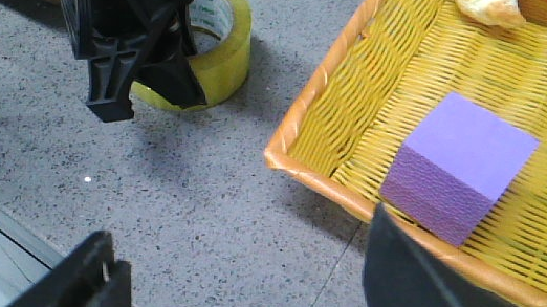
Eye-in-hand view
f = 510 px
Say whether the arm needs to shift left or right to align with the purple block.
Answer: Right
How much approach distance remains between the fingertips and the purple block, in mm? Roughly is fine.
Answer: About 176 millimetres
